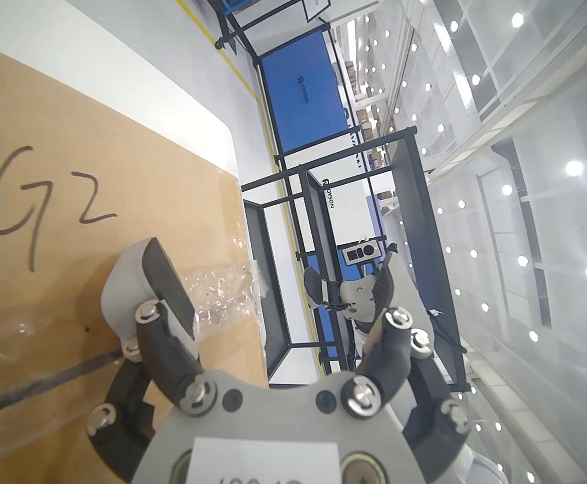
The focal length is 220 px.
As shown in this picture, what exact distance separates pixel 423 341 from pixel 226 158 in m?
0.562

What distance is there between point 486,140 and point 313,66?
10.533ft

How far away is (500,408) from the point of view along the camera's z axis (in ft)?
10.960

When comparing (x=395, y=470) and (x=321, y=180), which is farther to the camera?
(x=321, y=180)

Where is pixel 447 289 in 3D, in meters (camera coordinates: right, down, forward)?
(0.482, 0.127, 0.616)

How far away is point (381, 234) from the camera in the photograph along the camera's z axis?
266.4 cm

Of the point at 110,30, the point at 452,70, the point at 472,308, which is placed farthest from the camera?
the point at 472,308

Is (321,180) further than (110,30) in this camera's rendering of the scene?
Yes

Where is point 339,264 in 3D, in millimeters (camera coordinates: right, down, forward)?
(276, 86, 1036)

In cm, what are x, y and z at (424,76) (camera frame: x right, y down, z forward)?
(264.6, -311.2, 378.5)

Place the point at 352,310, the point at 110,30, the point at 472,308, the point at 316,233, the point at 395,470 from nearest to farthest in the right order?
the point at 395,470, the point at 352,310, the point at 316,233, the point at 110,30, the point at 472,308

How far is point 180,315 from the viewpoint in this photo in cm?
8.8

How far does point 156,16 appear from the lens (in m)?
1.351

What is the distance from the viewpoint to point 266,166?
2726 millimetres

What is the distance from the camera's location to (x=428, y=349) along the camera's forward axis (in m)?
0.078

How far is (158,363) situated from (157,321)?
0.046 ft

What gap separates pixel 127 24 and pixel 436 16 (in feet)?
14.875

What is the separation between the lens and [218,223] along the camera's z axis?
0.596ft

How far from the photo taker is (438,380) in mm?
73

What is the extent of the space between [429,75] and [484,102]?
1.066 meters

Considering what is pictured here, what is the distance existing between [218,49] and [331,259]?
2.557 meters

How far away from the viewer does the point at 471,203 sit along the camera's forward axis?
391.9cm
